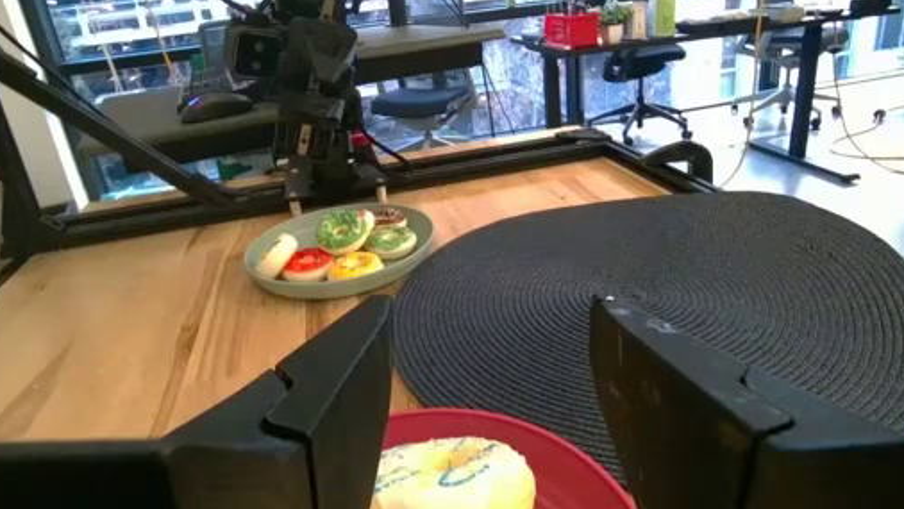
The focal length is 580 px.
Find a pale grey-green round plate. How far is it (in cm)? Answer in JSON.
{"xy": [315, 290], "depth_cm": 49.5}
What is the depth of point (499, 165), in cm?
78.0
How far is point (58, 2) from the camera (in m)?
3.31
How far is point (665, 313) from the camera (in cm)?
42.5
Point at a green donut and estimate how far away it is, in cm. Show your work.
Location: (343, 227)
Endpoints: (315, 232), (367, 232)
Size in pixels = 367 - 315 = 52 px
True size ≈ 5.0 cm
Depth = focal length * true size / size in pixels = 580 * 5.0 / 52 = 55.8 cm
